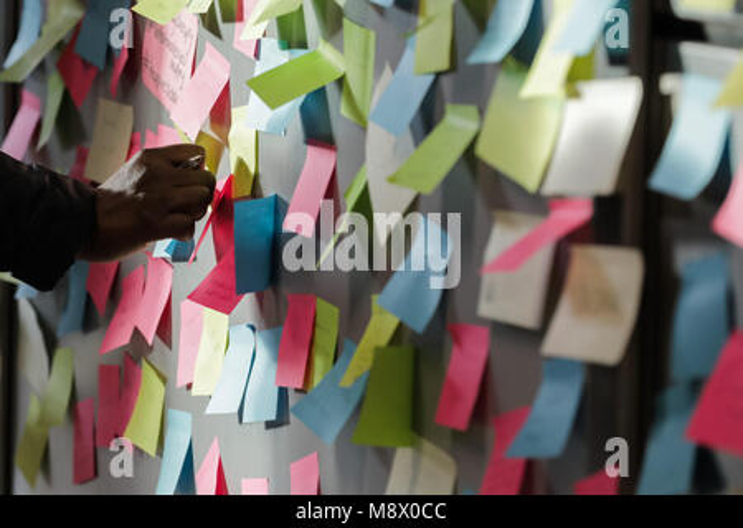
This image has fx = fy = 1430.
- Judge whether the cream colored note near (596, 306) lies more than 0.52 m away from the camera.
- Yes
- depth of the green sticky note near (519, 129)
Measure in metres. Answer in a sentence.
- It's roughly 0.863 m from the lens.
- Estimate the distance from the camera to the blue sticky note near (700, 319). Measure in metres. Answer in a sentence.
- The depth is 0.784 m.
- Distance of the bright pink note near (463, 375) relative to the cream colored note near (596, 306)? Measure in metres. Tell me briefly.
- About 0.114 m apart.
